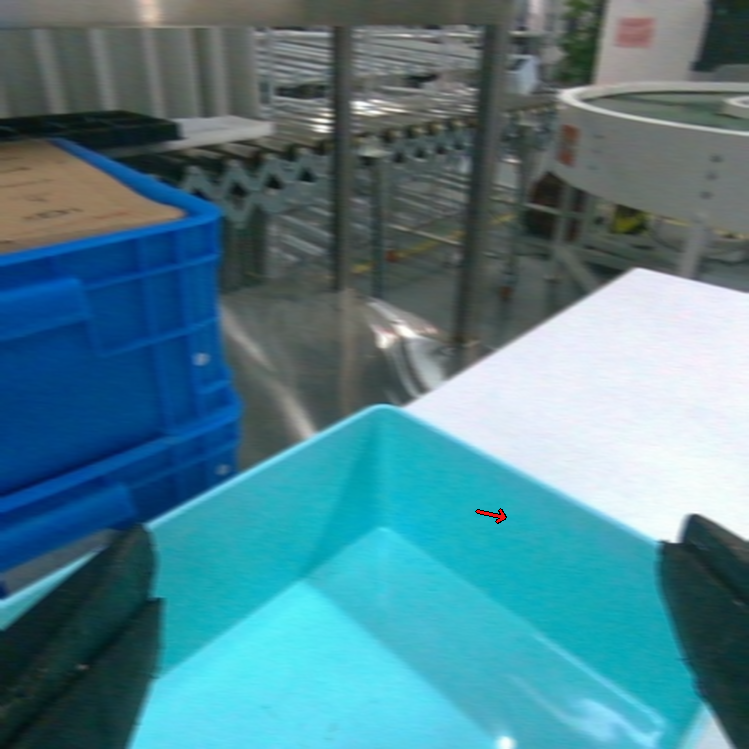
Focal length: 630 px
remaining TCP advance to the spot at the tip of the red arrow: 0.20 m
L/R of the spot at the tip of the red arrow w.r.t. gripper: Right
